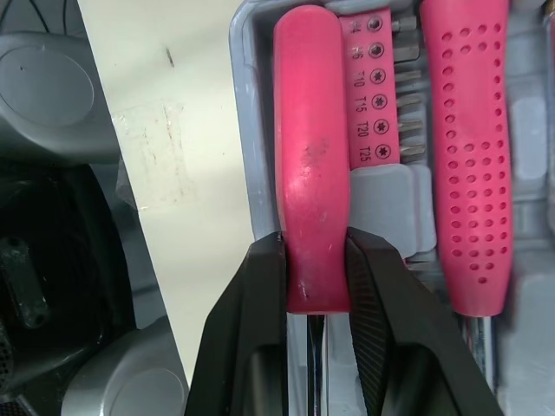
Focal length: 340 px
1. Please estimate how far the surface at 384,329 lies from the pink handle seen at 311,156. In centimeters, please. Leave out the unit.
4.6
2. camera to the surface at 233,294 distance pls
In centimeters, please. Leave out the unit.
7.0
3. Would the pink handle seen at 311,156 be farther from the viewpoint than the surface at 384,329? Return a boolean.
true
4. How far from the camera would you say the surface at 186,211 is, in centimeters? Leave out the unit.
13.8
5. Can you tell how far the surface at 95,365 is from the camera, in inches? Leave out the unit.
9.7
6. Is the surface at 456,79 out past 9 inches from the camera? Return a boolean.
false
